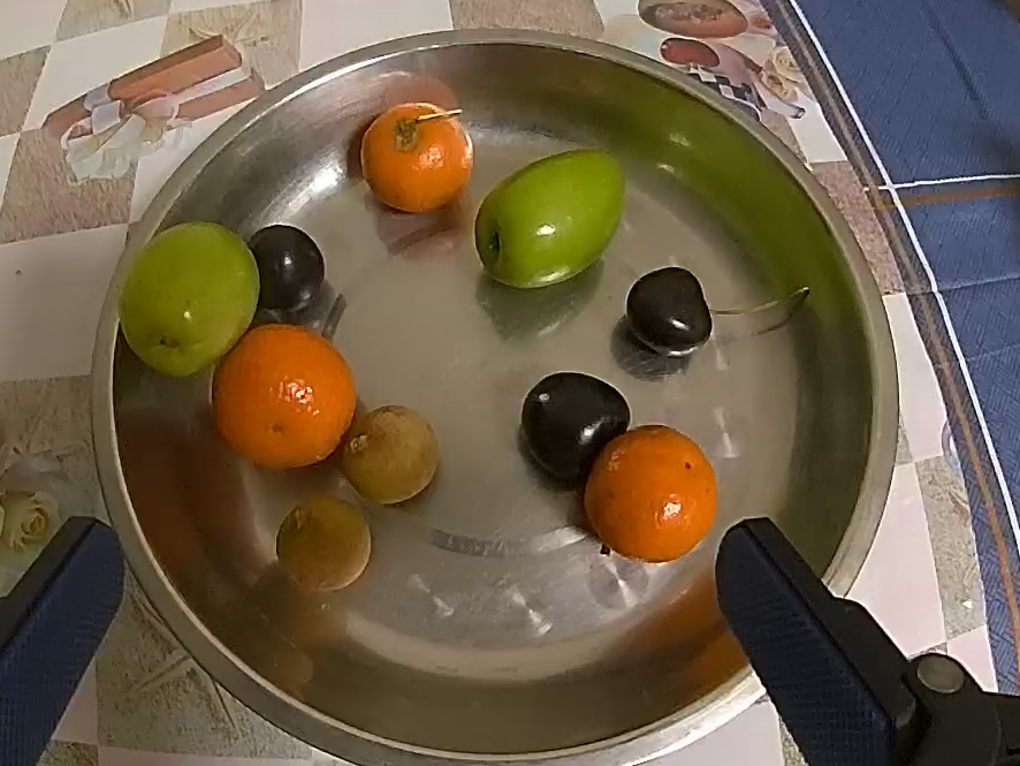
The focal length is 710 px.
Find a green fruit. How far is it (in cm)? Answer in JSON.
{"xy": [548, 219], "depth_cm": 20.3}
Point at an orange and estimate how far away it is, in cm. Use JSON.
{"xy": [280, 385], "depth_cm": 18.4}
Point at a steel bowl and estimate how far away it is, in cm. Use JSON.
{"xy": [491, 650], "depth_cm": 18.2}
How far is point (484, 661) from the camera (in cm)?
17.9
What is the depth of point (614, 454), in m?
0.179
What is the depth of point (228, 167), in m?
0.229
